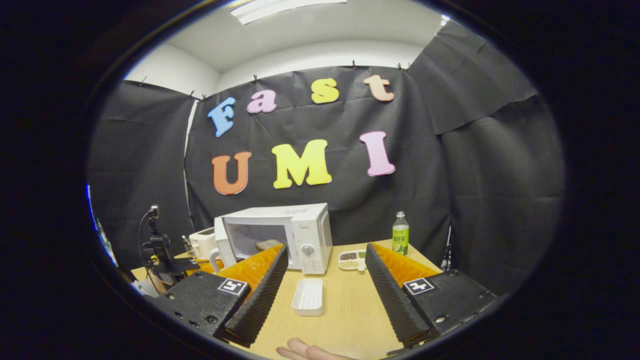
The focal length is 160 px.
* **range to pixel [265, 153]:** 94 centimetres
* **pixel [350, 157] → the white microwave seen at [305, 225] length:** 55 centimetres
* **distance camera to the green bottle:** 50 centimetres
* **pixel [401, 77] camera distance:** 83 centimetres
* **depth reading for the white tray seen at [308, 297]:** 33 centimetres
